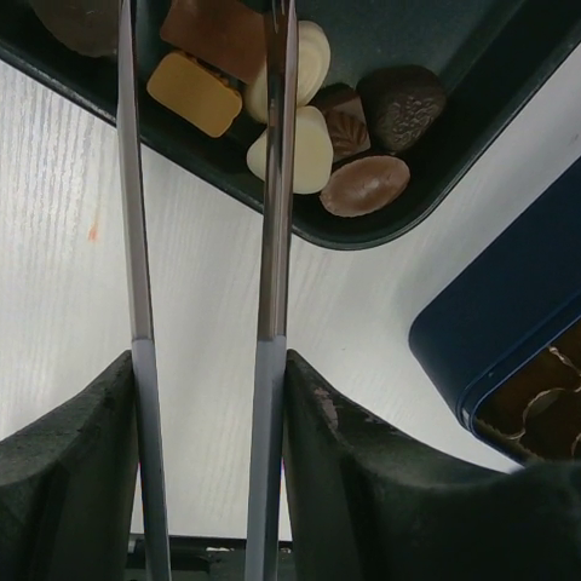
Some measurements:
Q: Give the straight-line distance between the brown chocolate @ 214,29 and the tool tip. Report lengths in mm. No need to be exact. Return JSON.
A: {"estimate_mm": 108}
